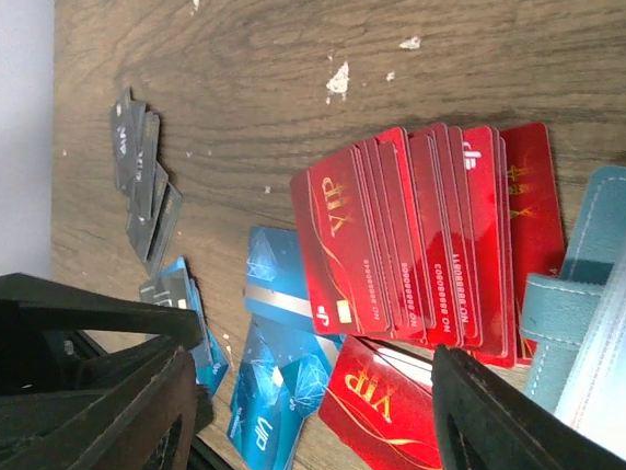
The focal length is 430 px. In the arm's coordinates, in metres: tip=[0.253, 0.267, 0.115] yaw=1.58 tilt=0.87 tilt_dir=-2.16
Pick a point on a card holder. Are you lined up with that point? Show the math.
Card holder: at (560, 304)
Where the gripper would land if lowered straight down: (485, 312)
Gap right in the picture ≈ 0.028 m
Gap up in the picture ≈ 0.008 m
Picture right, in the arm's axes = (cos(yaw), sin(yaw)) = (cos(1.58), sin(1.58)) = (-0.009, 1.000)
Picture up, in the arm's axes = (-sin(yaw), cos(yaw)) = (-1.000, -0.009)
Move = gap right × picture right + gap up × picture up = 0.028 × (-0.009, 1.000) + 0.008 × (-1.000, -0.009) = (-0.008, 0.028) m
New position = tip + move = (0.253, 0.267) + (-0.008, 0.028) = (0.245, 0.295) m
Distance to move = √((-0.008)² + 0.028²) = 0.029 m
Lined up (within 0.02 m)? 0.029 ≥ 0.02, so no
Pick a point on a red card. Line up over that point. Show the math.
Red card: at (380, 386)
Where the gripper would land if lowered straight down: (485, 312)
Gap right in the picture ≈ -0.052 m
Gap up in the picture ≈ -0.044 m
Picture right, in the arm's axes = (cos(yaw), sin(yaw)) = (cos(1.58), sin(1.58)) = (-0.009, 1.000)
Picture up, in the arm's axes = (-sin(yaw), cos(yaw)) = (-1.000, -0.009)
Move = gap right × picture right + gap up × picture up = -0.052 × (-0.009, 1.000) + (-0.044) × (-1.000, -0.009) = (0.044, -0.052) m
New position = tip + move = (0.253, 0.267) + (0.044, -0.052) = (0.297, 0.215) m
Distance to move = √(0.044² + (-0.052)²) = 0.068 m
Already lined up (within 0.02 m)? 0.068 ≥ 0.02, so no
